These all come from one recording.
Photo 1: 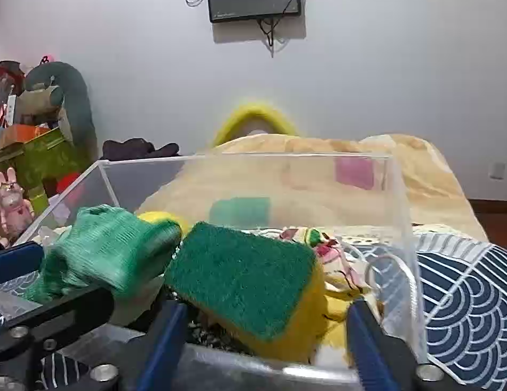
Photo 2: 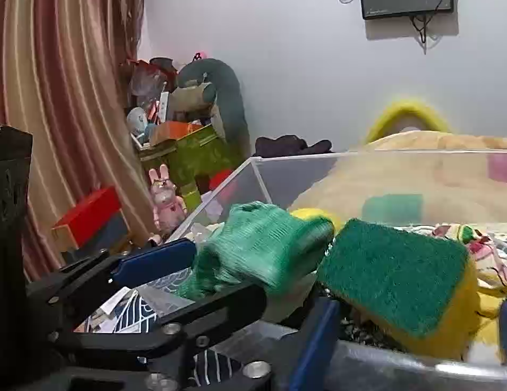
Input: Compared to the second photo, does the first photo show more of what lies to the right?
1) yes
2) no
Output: 1)
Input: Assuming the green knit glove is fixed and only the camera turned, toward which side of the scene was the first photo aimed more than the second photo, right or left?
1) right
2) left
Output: 1)
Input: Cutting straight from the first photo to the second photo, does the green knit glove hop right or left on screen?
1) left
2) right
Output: 2)
